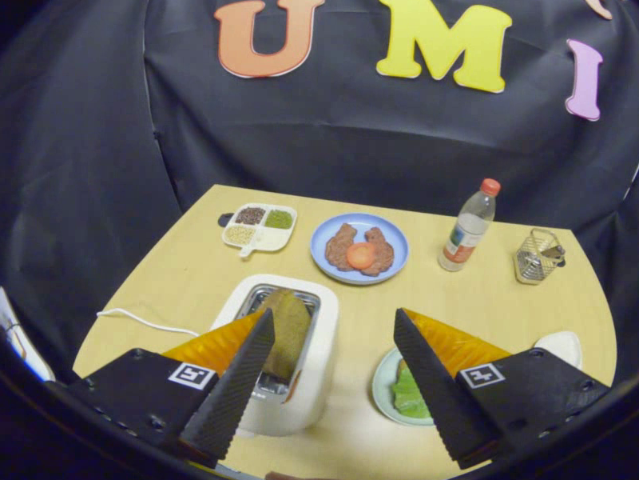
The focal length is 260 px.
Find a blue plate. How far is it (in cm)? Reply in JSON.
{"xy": [360, 220], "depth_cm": 58.2}
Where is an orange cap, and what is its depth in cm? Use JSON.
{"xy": [488, 186], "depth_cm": 36.4}
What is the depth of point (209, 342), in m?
0.093
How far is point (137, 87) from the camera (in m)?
0.539
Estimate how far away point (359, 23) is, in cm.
48.3
